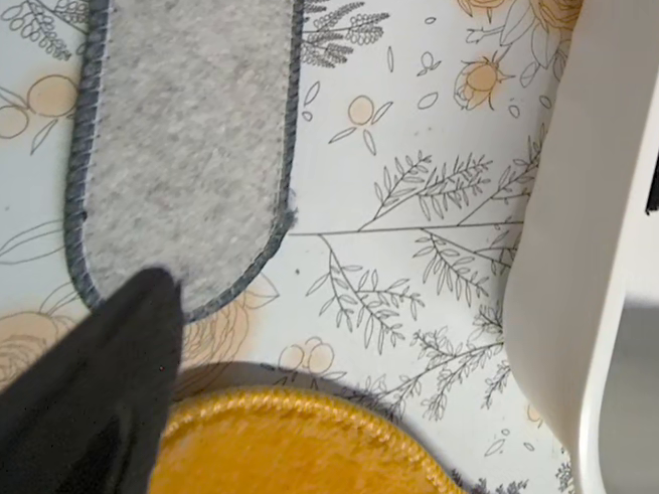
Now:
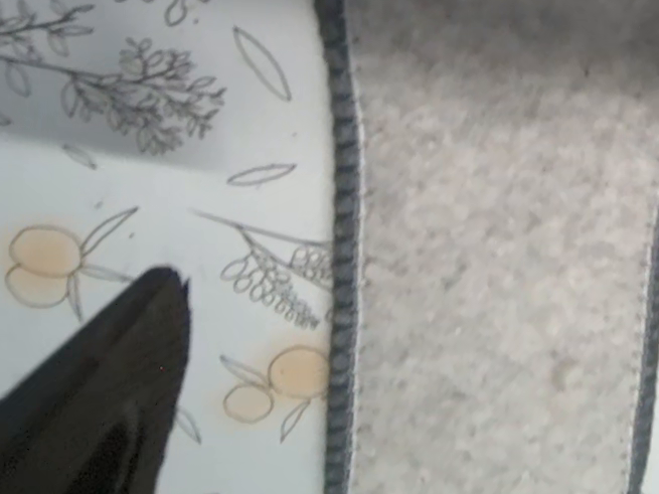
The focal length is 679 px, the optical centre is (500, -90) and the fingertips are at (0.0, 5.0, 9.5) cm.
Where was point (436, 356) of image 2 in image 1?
[158, 60]
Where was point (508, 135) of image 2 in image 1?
out of view
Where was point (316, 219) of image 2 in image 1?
out of view
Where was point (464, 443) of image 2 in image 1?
[174, 126]
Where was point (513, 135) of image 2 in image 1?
out of view
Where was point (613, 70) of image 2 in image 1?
out of view
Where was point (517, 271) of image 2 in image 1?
out of view
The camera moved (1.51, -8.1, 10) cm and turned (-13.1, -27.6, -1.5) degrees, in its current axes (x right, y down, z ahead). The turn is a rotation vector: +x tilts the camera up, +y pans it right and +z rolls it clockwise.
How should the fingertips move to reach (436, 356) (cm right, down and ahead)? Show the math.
In image 1: (158, 60)
Lens distortion: small
Without the rotation = (158, 60) rotated by (13.1, 27.6, 1.5) degrees = (513, -112)
Parallax in y = -112 - 356 = -468 px
Pixels from centre = -112 - (-90) = -22 px
Depth = (focal length * move down - pixels from centre * move ahead) / parallax = (679 * (-8.1) - (-22) * 10) / (-468) = (-5499.9 - (-220)) / (-468) = -5279.9 / (-468) = 11.3 cm
Right of the camera: about -1.1 cm
Down from the camera: about 7.0 cm
From the fingertips = (right, down, depth) - fingertips = (-1.1, 7.0, 11.3) - (0.0, 5.0, 9.5) = (-1.1, 2.0, 1.8) cm
Between the fingers? no
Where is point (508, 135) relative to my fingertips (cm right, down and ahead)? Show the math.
In image 1: out of view, so can't triangulate
Depth: about 11.1 cm
Right of the camera: about 0.1 cm
Down from the camera: about 3.5 cm
From the fingertips = (right, down, depth) - fingertips = (0.1, 3.5, 11.1) - (0.0, 5.0, 9.5) = (0.1, -1.5, 1.6) cm
Between the fingers? no
